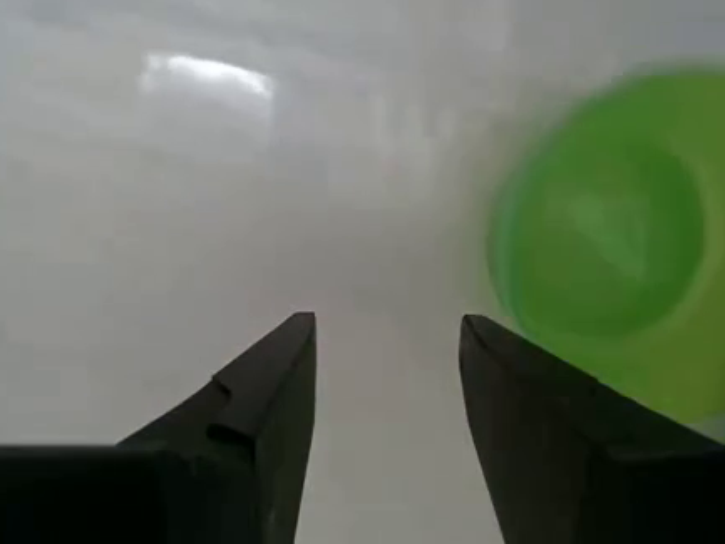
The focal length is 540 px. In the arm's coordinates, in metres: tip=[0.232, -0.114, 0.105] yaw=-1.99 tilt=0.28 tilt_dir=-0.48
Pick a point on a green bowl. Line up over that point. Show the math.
Green bowl: at (663, 243)
Going straight down, the gripper lands at: (350, 267)
Gap right in the image ≈ 0.132 m
Gap up in the image ≈ 0.010 m
Image right, in the arm's axes = (cos(yaw), sin(yaw)) = (cos(-1.99), sin(-1.99)) = (-0.407, -0.913)
Image up, in the arm's axes = (-sin(yaw), cos(yaw)) = (0.913, -0.407)
Move = gap right × image right + gap up × image up = 0.132 × (-0.407, -0.913) + 0.010 × (0.913, -0.407) = (-0.045, -0.125) m
New position = tip + move = (0.232, -0.114) + (-0.045, -0.125) = (0.187, -0.239) m
Length of the move = √((-0.045)² + (-0.125)²) = 0.133 m
Lined up already (within 0.02 m)? 0.133 ≥ 0.02, so no
